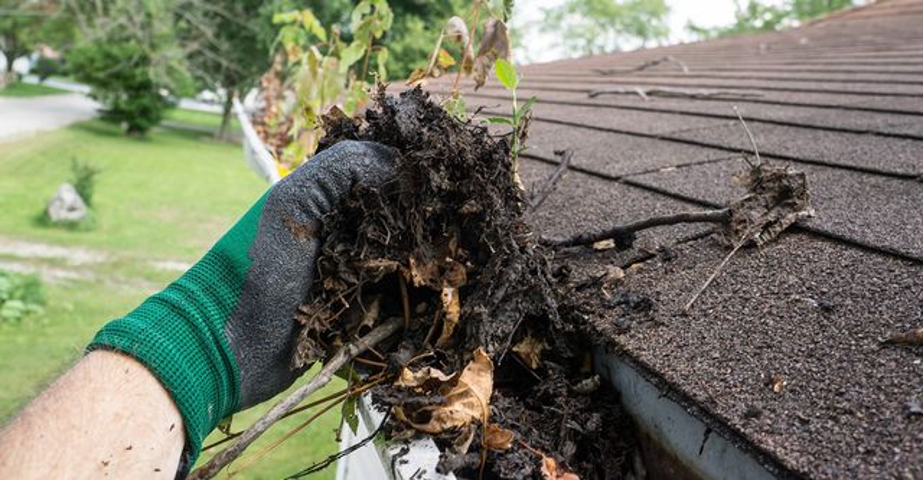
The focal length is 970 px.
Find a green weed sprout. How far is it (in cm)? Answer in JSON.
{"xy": [517, 113], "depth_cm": 61.2}
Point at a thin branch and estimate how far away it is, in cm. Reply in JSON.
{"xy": [641, 227], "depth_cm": 59.3}
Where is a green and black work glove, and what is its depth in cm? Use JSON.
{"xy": [244, 297], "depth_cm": 52.2}
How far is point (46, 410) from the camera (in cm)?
47.9
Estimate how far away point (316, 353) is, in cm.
52.9
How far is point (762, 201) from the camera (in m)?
0.599
